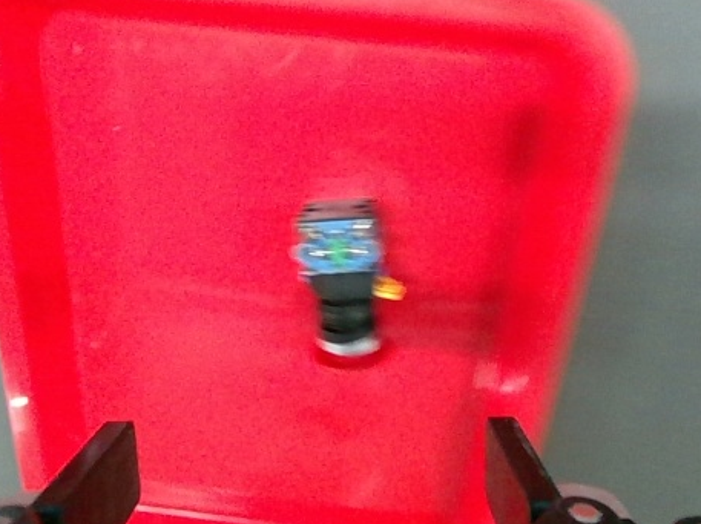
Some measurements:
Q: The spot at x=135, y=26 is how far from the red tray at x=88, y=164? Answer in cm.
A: approximately 6.9 cm
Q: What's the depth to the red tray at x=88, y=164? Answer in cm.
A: approximately 27.4 cm
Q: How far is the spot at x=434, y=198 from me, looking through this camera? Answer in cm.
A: approximately 27.1 cm
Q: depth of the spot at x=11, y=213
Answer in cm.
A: approximately 26.6 cm
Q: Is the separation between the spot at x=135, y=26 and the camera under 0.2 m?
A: no
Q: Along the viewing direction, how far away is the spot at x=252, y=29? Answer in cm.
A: approximately 24.4 cm
